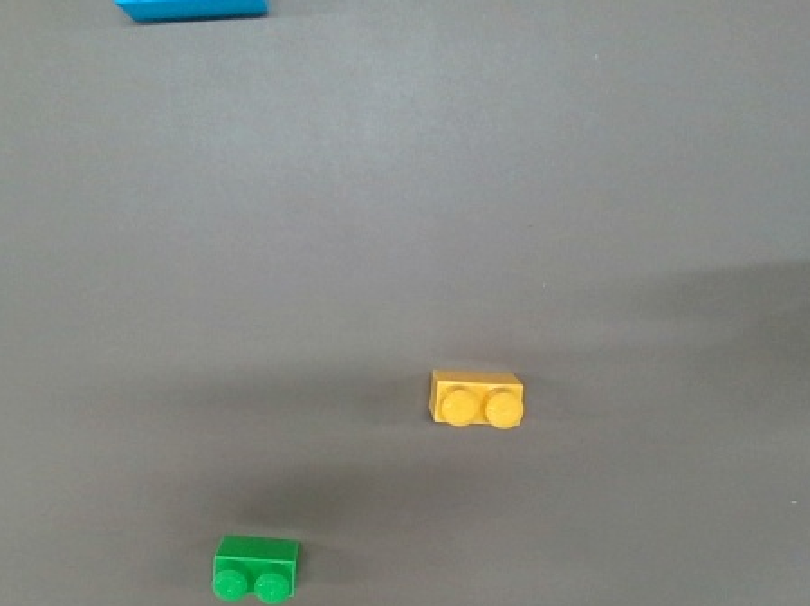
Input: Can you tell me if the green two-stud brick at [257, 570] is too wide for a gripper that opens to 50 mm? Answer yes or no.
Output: yes
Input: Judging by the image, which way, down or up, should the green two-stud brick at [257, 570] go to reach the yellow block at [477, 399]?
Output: up
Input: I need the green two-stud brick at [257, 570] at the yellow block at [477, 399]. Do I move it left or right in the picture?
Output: right
